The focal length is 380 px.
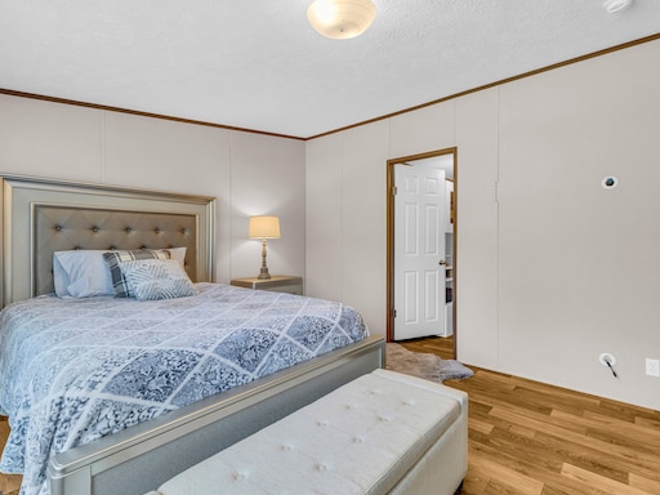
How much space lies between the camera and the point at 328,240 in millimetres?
4453

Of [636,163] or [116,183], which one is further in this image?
[116,183]

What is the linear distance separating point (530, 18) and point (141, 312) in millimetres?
2698

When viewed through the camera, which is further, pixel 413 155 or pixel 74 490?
pixel 413 155

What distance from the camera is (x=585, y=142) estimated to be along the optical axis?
2589 millimetres

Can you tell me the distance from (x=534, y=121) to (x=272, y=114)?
2.25 meters

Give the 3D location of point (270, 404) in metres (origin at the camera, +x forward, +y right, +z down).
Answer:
(1.66, -0.26, 0.68)

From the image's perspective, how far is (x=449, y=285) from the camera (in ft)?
15.6

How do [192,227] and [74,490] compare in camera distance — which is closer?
[74,490]

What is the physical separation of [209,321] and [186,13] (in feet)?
5.30

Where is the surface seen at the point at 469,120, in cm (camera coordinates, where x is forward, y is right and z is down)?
(318, 118, -107)

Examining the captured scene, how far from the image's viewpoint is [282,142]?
443 cm

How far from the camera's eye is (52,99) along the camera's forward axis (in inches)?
118

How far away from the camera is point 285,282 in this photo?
4.05 meters

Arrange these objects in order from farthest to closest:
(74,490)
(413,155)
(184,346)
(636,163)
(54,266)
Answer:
(413,155) > (54,266) > (636,163) > (184,346) > (74,490)

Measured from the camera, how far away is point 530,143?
286 cm

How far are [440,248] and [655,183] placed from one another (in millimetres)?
2234

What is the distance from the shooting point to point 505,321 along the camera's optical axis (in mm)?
3009

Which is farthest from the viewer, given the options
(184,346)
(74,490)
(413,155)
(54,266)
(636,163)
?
(413,155)

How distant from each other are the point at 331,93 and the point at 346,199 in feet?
4.39

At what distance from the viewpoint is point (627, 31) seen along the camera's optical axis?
2239 millimetres

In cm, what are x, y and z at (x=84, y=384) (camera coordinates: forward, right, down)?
(125, -80, 45)

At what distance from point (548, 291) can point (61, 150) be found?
3.91m
